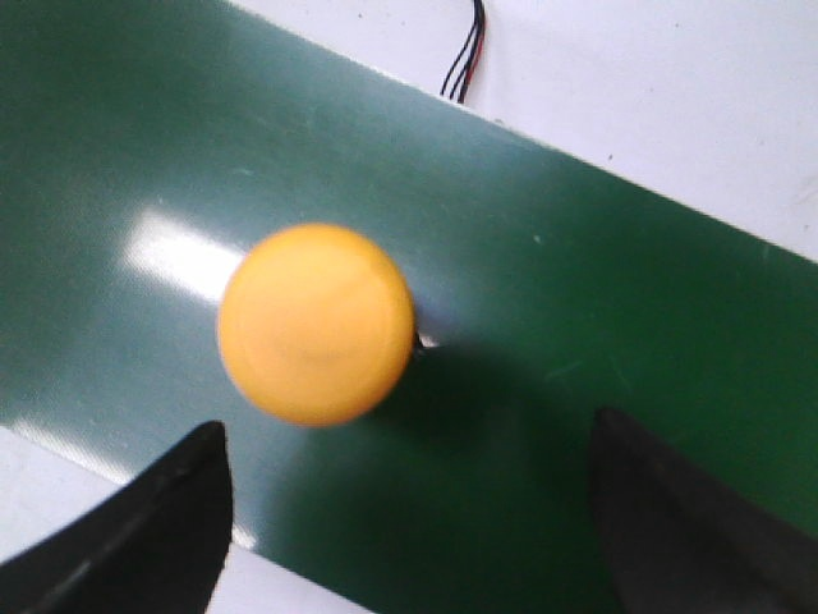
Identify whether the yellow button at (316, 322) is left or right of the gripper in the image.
left
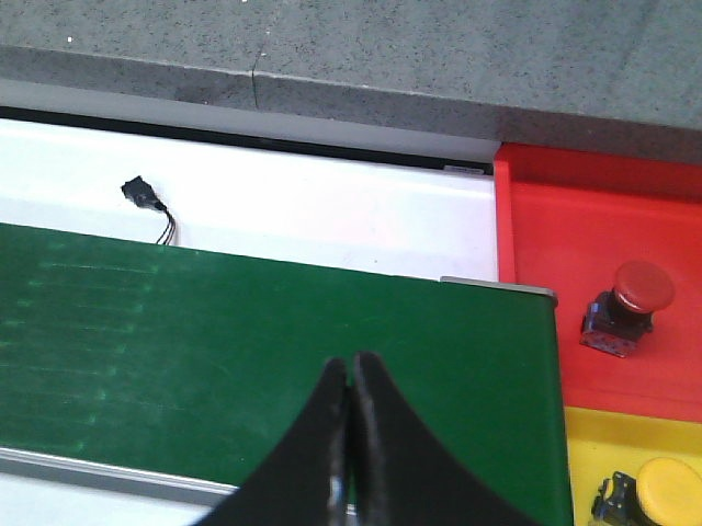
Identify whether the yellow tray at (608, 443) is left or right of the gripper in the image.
right
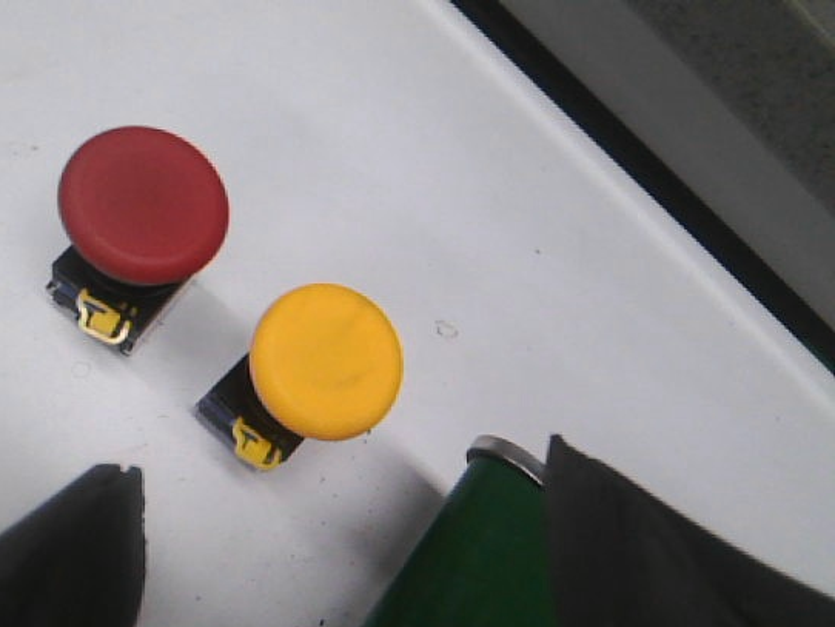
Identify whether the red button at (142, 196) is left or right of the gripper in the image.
left
